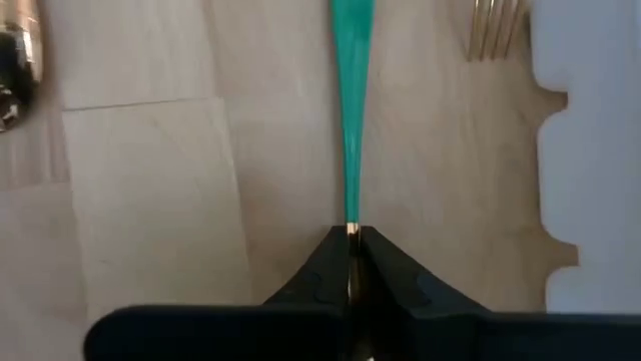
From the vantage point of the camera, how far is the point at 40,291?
0.09m

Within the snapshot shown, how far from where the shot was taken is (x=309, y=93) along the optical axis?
0.11 metres

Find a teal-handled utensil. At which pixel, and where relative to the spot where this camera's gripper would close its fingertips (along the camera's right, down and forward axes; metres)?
(350, 110), offset (0.000, -0.043, 0.001)

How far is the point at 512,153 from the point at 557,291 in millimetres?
57

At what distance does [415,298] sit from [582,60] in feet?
0.43

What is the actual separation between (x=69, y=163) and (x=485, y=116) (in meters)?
0.14

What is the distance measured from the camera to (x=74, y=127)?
9.6 centimetres

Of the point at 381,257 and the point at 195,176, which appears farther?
the point at 195,176

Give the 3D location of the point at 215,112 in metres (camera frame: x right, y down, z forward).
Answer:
(-0.034, -0.023, 0.105)

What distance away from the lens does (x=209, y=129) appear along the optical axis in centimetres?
10.4

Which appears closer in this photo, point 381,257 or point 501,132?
point 381,257

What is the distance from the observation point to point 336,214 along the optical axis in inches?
4.39

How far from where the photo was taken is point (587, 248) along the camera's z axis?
0.13 metres

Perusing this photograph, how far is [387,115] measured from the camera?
0.12 meters

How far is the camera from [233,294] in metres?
0.10

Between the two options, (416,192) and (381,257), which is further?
(416,192)

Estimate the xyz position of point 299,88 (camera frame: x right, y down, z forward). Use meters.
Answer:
(-0.007, -0.032, 0.112)

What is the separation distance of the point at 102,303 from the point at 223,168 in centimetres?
5.3
